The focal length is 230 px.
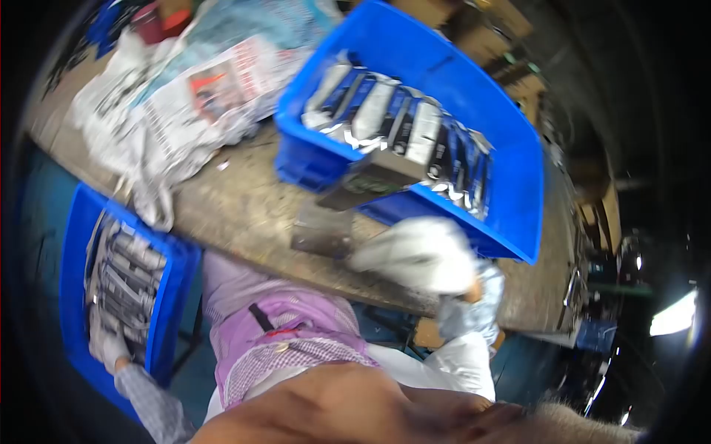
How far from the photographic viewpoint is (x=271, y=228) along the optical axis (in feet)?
1.25

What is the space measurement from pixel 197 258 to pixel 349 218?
0.40 metres

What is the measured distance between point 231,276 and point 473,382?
54.2 centimetres

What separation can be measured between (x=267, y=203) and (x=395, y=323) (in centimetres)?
113.8

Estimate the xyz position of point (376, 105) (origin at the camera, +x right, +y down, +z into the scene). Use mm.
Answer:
(34, -245, 399)

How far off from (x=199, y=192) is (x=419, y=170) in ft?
1.20

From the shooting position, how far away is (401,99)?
41.3 cm

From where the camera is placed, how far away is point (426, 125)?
0.44m

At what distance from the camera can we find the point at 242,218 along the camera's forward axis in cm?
36.1

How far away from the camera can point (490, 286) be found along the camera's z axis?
27.0 cm

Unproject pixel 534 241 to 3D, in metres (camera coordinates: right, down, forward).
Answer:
(0.372, 0.023, 0.380)

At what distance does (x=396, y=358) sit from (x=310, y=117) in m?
0.38

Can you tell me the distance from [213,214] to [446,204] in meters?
0.37

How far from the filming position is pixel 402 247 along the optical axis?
0.19 meters

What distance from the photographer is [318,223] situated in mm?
370

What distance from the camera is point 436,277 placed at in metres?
0.20

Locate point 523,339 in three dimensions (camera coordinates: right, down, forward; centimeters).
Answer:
(224.3, 149.2, 225.7)

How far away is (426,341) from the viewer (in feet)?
2.65
